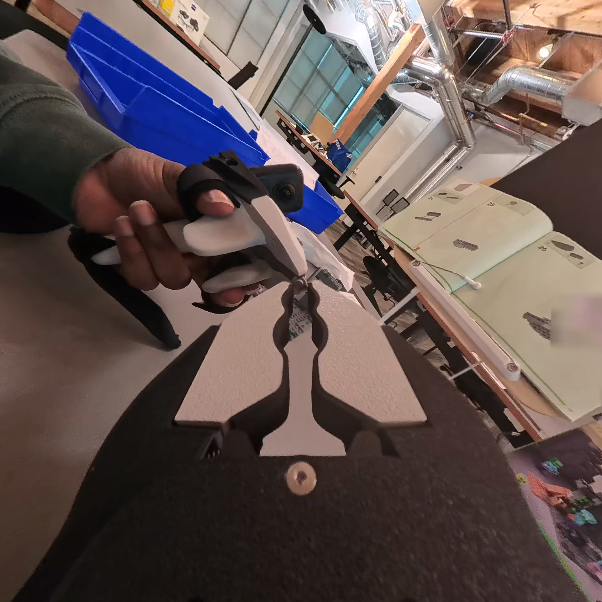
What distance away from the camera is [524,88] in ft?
9.262

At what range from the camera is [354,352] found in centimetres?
8.3

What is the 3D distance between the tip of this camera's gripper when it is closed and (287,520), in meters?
0.110

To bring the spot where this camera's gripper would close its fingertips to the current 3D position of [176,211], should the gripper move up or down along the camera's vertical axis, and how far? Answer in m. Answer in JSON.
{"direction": "up", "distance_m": 0.054}

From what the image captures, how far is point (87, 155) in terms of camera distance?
6.44 inches

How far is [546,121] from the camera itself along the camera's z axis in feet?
10.540

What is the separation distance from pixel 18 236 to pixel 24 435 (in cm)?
16.1

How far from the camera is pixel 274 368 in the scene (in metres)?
0.078

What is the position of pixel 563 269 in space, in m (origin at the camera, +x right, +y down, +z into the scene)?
(0.358, -0.043, 0.345)

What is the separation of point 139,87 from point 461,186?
0.638 metres

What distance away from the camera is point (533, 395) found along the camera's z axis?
314 mm

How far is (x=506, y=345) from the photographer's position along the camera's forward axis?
0.329 meters

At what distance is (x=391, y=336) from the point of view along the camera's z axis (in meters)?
0.091

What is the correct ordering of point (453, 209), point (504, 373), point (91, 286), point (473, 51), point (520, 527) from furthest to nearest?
point (473, 51) > point (453, 209) > point (504, 373) > point (91, 286) > point (520, 527)

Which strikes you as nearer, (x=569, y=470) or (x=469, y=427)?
(x=469, y=427)

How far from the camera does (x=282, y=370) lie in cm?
7.7

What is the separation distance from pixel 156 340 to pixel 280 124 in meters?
4.234

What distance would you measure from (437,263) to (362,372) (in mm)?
380

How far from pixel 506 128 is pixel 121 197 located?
5.629 meters

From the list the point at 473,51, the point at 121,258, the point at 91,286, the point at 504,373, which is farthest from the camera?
the point at 473,51

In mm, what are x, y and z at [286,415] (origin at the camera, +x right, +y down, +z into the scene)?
(-4, 35, 76)

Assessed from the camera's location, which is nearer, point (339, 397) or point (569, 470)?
point (339, 397)

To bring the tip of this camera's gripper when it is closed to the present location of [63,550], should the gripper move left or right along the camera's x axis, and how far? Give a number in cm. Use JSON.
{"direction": "left", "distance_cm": 4.1}

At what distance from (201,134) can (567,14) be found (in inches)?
161.51

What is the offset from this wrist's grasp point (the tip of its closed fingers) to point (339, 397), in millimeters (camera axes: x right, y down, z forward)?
(10, 35, -75)

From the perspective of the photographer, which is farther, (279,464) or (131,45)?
(131,45)

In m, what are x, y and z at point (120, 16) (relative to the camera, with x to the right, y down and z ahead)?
(-0.600, -0.945, 0.840)
